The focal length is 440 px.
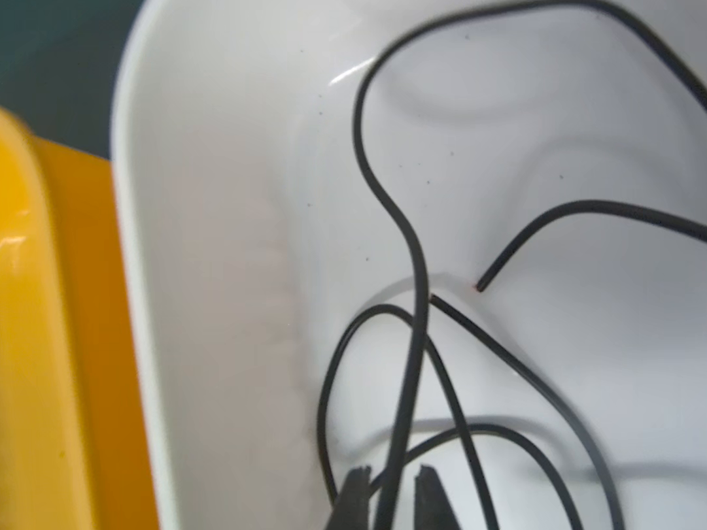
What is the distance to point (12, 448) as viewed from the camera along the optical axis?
0.238 metres

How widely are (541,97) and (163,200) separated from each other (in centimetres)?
11.4

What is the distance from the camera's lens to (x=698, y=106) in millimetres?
111

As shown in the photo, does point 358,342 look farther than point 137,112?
Yes

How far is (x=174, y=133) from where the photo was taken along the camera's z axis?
12.7 centimetres

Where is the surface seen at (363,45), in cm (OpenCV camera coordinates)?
(0.4, -7.0, 14.7)

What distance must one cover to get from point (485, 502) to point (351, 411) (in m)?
0.051

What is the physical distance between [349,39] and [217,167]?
0.193ft

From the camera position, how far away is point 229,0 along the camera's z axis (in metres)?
0.120

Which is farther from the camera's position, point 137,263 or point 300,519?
point 300,519

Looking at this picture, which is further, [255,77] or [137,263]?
[255,77]

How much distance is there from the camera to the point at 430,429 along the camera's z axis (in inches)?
5.83

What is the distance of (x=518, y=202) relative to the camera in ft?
0.440

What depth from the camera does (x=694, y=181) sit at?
0.113 m

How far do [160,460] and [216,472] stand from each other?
0.015 metres

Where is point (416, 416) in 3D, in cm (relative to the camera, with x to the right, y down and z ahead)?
(2.2, 4.8, 15.0)

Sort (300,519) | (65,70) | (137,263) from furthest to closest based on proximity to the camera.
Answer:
(65,70) > (300,519) > (137,263)

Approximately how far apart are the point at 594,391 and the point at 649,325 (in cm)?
2.4

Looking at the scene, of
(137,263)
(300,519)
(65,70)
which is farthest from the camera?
(65,70)

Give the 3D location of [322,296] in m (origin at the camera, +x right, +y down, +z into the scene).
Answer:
(-0.010, 0.010, 0.162)

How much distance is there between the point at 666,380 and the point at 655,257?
0.032 m

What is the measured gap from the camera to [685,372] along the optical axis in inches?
4.58

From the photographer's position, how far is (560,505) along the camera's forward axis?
0.431 feet
